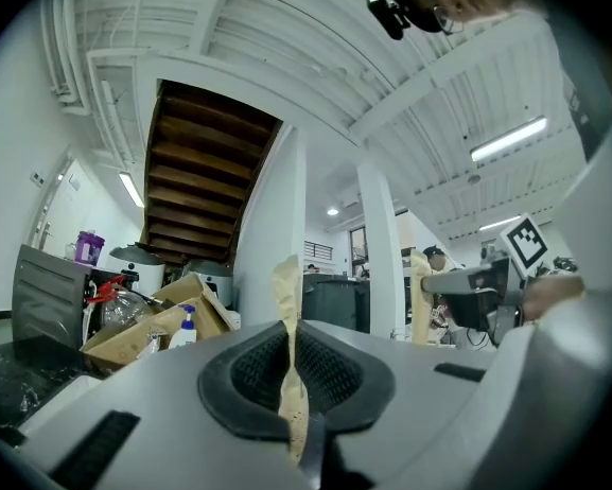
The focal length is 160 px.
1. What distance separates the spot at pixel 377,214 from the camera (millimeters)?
1507 millimeters.
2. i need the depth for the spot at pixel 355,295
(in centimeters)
141.7 centimeters.
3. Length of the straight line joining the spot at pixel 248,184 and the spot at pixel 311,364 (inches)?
79.0 inches.
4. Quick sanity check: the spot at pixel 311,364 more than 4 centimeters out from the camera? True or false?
True.
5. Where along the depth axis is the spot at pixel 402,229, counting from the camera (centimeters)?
593.0 centimeters.
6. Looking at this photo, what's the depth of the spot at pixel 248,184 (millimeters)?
1782 millimeters.
